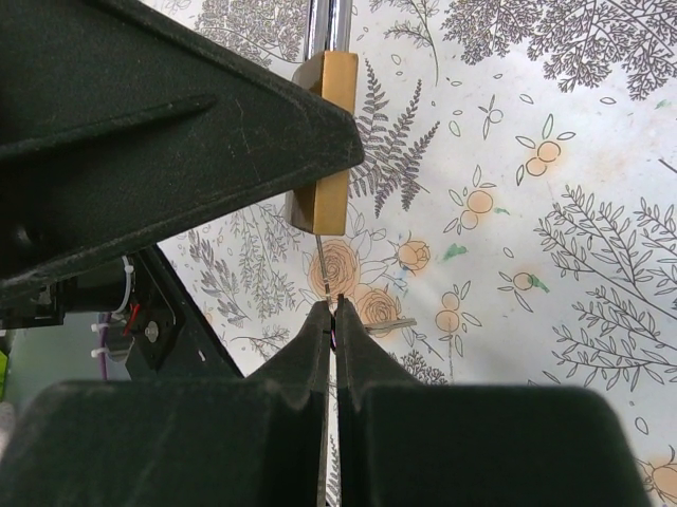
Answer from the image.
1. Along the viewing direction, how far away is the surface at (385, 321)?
It's roughly 0.232 metres from the lens.
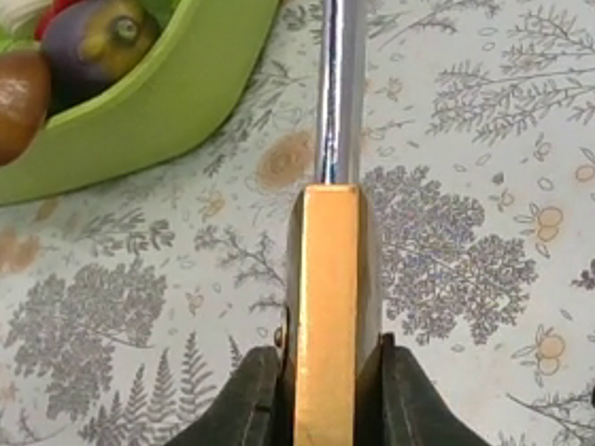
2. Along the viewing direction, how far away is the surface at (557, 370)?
It's roughly 0.306 metres from the lens.
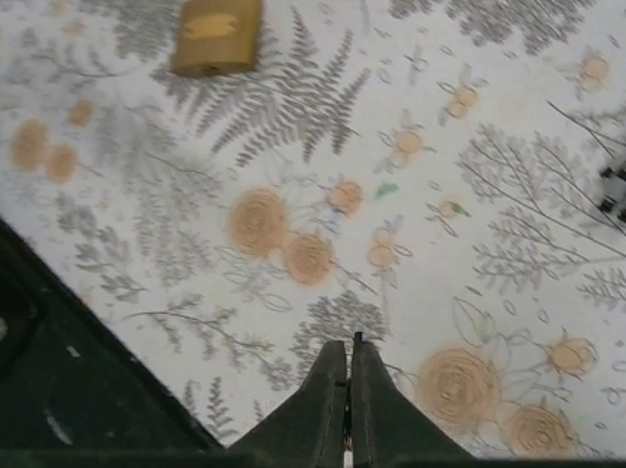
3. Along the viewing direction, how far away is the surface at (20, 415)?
It's roughly 0.408 metres from the lens.
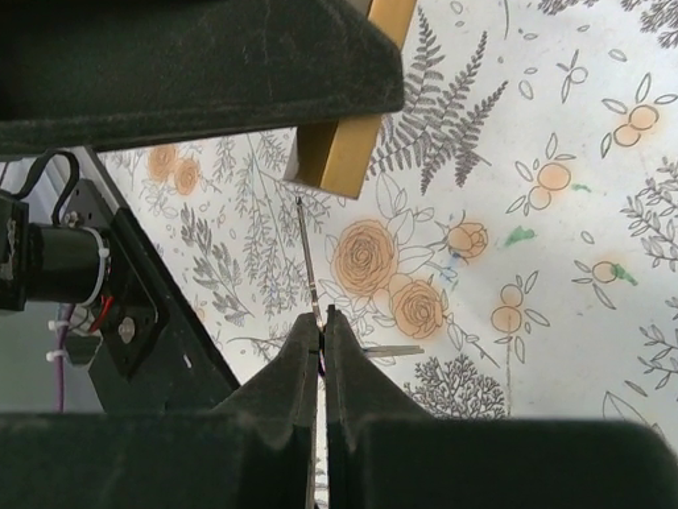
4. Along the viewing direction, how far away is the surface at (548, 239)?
It's roughly 0.209 metres from the lens.
